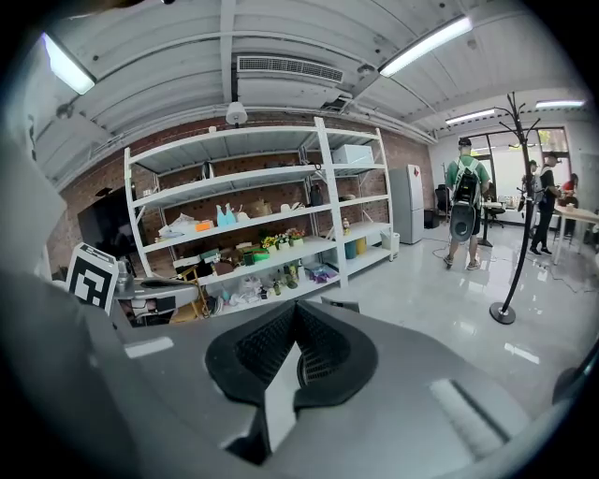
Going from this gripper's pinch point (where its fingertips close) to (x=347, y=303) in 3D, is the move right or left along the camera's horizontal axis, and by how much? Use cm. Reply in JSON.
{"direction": "right", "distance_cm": 31.9}

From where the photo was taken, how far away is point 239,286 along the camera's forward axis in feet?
5.244

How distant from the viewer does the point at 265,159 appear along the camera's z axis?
1705 mm

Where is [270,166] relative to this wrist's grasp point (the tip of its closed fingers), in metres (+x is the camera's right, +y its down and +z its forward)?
(-0.248, -0.701, 1.080)

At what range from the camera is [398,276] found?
5.076 ft

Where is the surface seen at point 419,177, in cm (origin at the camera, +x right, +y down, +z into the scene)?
(230.7, -115.0, 208.3)

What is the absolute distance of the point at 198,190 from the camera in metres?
1.110

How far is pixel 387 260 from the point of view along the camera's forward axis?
2.001 metres

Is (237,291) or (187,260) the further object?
(237,291)

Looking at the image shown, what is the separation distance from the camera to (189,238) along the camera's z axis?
1.018m

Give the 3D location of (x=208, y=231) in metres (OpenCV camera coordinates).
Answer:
(-0.749, -0.051, 1.063)

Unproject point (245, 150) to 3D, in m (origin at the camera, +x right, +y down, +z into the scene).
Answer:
(-0.623, -1.039, 1.467)

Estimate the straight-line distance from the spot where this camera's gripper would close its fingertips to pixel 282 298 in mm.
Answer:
1399

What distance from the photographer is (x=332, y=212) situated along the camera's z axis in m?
1.426

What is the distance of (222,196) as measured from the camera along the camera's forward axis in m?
1.615

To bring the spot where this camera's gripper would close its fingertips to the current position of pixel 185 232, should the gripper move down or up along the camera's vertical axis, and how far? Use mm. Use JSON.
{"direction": "up", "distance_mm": 107}

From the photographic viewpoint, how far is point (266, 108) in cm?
147.7

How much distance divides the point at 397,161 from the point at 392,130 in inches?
28.57

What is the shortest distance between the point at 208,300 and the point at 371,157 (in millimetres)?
2563

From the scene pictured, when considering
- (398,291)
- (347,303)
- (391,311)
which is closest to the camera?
(347,303)

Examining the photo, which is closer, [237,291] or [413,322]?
[413,322]

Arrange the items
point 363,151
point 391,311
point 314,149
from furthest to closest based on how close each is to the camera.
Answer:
point 314,149
point 363,151
point 391,311

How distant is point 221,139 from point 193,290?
1427 mm

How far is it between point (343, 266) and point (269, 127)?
1617mm

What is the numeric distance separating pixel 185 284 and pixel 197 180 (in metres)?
1.313

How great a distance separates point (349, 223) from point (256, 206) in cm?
157.6

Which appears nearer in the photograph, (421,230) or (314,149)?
(314,149)
